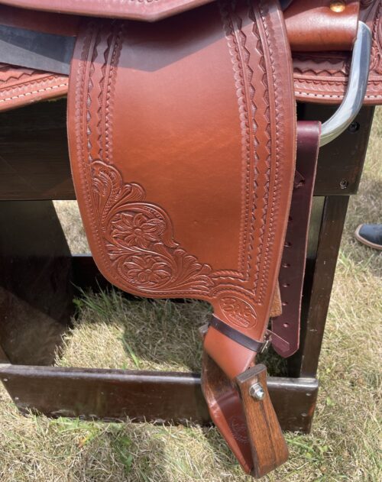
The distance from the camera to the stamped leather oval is 64.4 centimeters.
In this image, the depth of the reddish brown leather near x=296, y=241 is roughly 66.1 centimeters.
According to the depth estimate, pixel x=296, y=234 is 65.4 centimeters from the camera.
